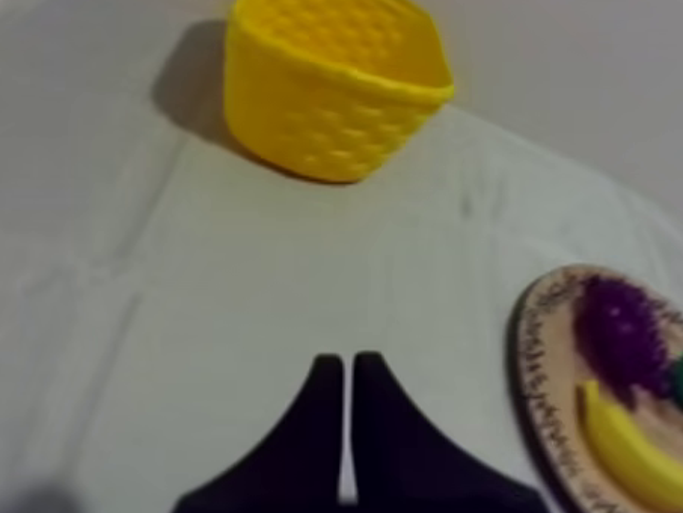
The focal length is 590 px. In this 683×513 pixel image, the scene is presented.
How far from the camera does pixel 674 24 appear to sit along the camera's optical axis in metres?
0.592

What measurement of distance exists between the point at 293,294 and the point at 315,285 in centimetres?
2.1

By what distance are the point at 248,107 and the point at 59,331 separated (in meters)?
0.230

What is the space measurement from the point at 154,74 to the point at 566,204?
473 mm

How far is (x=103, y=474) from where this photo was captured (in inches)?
10.50

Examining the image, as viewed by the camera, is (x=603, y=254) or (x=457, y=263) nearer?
(x=457, y=263)

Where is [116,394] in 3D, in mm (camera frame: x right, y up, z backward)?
(-124, -77, -300)

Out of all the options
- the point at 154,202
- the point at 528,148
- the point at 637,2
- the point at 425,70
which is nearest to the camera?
the point at 154,202

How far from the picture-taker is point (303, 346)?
0.374 meters

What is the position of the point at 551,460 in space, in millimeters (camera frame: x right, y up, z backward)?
(151, -147, -383)

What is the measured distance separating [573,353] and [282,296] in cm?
25.3

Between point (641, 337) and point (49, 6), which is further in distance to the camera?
point (49, 6)

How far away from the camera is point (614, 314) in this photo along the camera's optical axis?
465mm

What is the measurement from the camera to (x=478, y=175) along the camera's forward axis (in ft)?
1.998

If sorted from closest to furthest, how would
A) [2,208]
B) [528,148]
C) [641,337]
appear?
[2,208]
[641,337]
[528,148]

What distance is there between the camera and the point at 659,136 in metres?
0.693

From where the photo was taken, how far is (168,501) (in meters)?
0.270

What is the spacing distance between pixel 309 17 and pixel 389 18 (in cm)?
8.5

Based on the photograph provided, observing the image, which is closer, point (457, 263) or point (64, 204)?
point (64, 204)

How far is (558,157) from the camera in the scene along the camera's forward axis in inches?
28.47

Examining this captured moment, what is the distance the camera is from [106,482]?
10.41 inches

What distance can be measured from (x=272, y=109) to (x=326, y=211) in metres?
0.094

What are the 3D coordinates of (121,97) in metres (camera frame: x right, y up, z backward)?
(-0.193, 0.140, -0.475)
